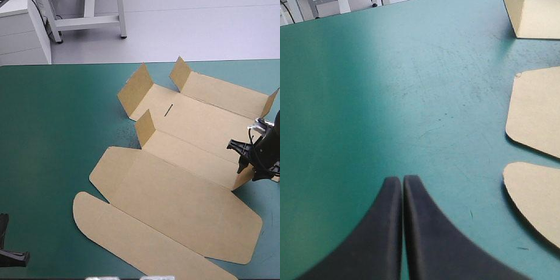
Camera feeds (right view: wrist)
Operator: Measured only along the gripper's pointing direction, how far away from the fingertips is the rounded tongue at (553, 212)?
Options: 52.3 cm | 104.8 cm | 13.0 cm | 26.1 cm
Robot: 13.0 cm
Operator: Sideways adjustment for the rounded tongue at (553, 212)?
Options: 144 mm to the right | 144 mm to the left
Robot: 144 mm to the right
